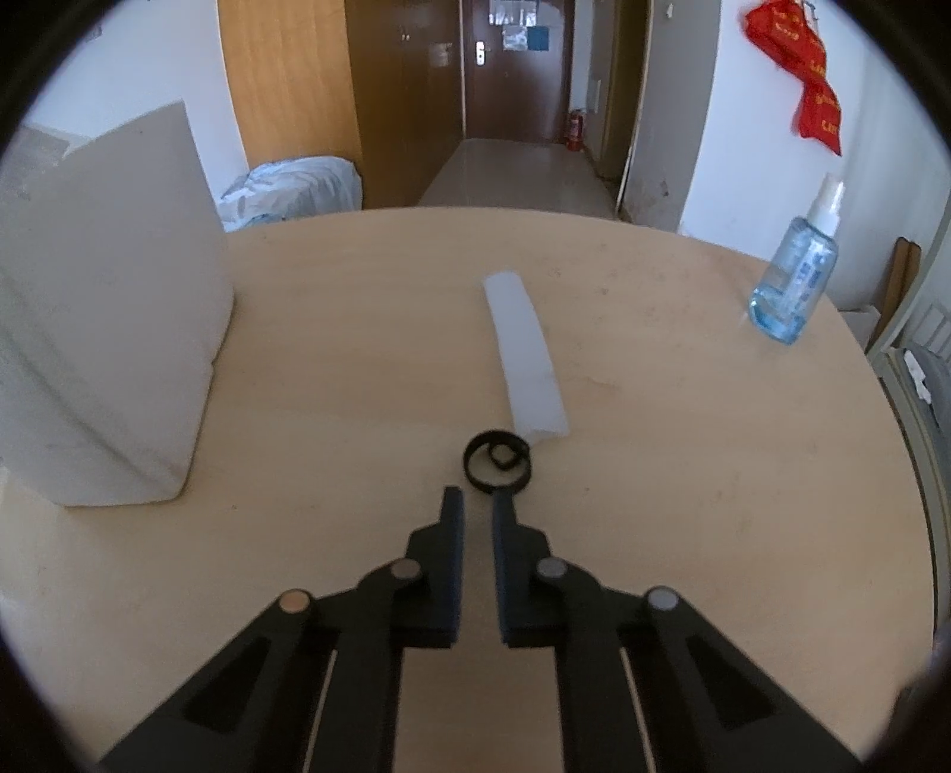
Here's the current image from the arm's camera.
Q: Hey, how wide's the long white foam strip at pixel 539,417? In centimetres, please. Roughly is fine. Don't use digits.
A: two centimetres
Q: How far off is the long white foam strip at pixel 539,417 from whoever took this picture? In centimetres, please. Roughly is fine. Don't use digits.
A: fifteen centimetres
